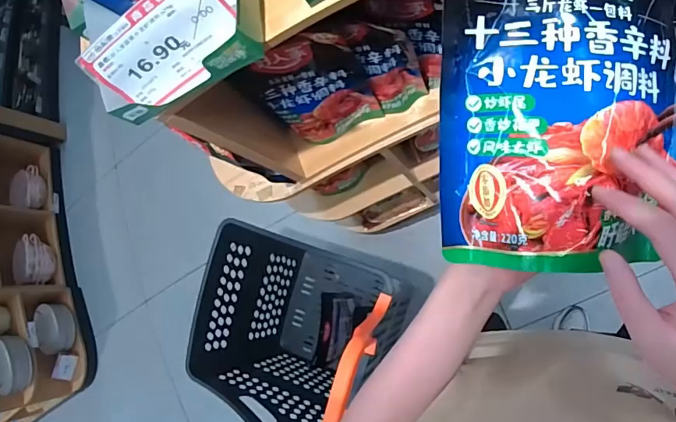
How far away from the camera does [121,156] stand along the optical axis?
2050 millimetres

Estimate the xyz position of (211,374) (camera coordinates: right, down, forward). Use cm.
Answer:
(-32.5, 37.7, 110.0)

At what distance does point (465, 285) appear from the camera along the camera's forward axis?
1.127ft

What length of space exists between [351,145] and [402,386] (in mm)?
526

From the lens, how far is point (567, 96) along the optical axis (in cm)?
26.0

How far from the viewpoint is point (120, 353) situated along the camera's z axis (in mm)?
1881

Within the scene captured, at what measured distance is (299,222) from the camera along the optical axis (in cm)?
165.0

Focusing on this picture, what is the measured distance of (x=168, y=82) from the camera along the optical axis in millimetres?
455

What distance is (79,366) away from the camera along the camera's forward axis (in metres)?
1.907

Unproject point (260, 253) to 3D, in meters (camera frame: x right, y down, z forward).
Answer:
(-0.205, 0.103, 1.241)

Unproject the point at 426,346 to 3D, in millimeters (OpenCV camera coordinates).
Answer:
(66, 102, 347)

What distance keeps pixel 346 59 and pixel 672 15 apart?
1.419ft

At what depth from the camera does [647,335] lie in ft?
0.659

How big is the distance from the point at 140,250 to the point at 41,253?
598 millimetres

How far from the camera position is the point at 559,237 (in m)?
0.263
